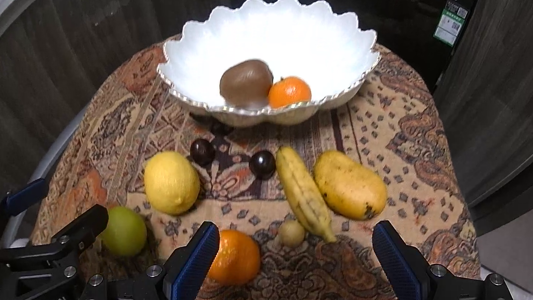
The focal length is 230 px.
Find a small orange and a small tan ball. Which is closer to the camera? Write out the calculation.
Small orange: at (289, 92), depth ≈ 23.1 cm
Small tan ball: at (291, 233), depth ≈ 18.1 cm
Comparison: 18.1 < 23.1
Answer: small tan ball
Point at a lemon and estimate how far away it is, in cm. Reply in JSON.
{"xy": [171, 183], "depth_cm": 17.1}
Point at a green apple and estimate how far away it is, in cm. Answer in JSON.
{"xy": [123, 231], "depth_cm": 15.1}
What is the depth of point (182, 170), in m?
0.180
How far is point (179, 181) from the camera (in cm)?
17.4
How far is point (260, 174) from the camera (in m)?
0.218
